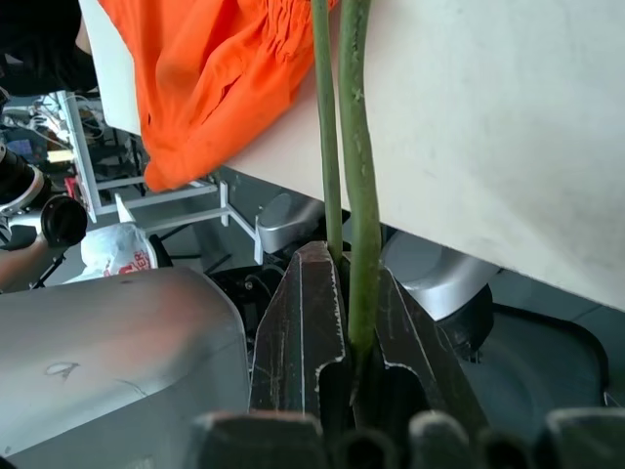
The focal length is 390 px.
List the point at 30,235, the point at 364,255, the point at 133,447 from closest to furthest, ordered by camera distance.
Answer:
the point at 364,255
the point at 133,447
the point at 30,235

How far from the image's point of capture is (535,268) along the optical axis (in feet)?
0.40

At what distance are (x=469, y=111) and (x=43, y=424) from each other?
0.836ft

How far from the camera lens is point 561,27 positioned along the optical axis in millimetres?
99

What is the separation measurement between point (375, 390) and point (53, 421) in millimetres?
223

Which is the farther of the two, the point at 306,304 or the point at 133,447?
the point at 133,447

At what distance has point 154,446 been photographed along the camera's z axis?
23.3cm

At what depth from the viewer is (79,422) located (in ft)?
0.70

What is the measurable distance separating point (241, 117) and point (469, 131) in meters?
0.14

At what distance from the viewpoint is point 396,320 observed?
65mm

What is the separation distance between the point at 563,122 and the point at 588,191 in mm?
20

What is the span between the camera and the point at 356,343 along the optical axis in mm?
63

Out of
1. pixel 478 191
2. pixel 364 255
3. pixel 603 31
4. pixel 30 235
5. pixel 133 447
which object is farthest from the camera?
pixel 30 235

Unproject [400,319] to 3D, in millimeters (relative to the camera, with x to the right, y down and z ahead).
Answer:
(16, 15, 66)

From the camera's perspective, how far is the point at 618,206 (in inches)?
3.86

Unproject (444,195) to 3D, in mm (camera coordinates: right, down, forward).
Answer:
(51, -14, 142)

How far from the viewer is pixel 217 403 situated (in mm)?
260

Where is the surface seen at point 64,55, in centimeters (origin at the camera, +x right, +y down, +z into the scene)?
(-66.3, -48.7, 105.0)

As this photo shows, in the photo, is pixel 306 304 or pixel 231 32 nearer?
pixel 306 304

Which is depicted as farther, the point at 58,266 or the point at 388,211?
the point at 58,266

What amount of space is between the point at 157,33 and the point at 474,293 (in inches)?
14.11

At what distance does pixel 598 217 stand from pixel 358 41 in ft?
0.28

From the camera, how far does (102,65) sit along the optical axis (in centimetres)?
60.5
